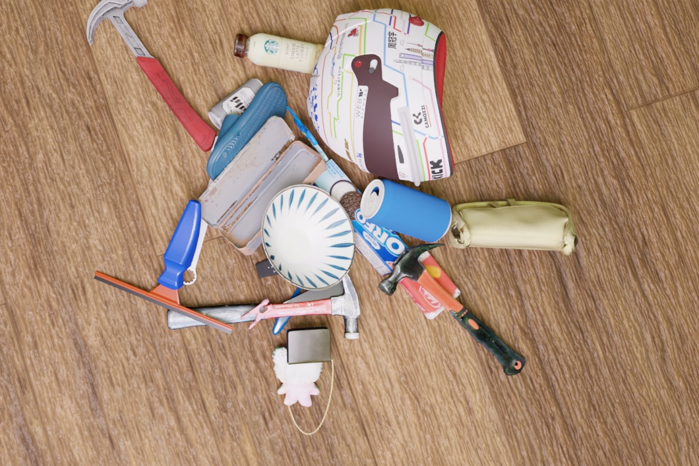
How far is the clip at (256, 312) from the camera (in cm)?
100.5
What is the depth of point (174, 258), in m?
0.964
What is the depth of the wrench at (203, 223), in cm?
105.8
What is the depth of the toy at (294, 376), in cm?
103.9
